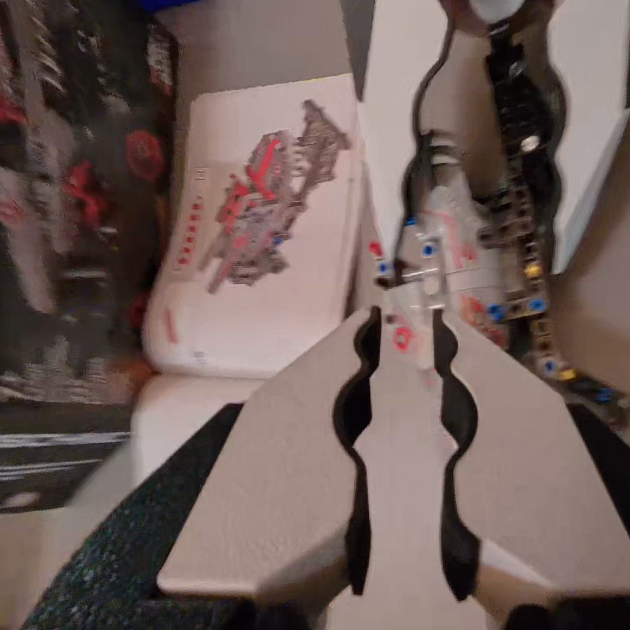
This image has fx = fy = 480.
What is the distance between the surface at (294, 445) and the surface at (79, 143), measured point to point? [inches] Round it. Just the number.
10
Work out how far the surface at (517, 136) is from the camera's viewpoint. [inches] Round it. Just the number.
8
In this picture, how far from the camera is the surface at (294, 445)? [inches] Round it. Just the number.
3
Depth-wise, how much farther is the surface at (351, 146) than the surface at (9, 266)? [inches] Round it. Just the number.
2
Where along the depth axis is the surface at (367, 232), counting from the camera? [inches] Round it. Just the number.
11
Depth estimate for the surface at (266, 115), please. [inches] Round it. Just the number.
13
How far back from the lens is the surface at (79, 143)? [inches] Round it. Just the number.
12
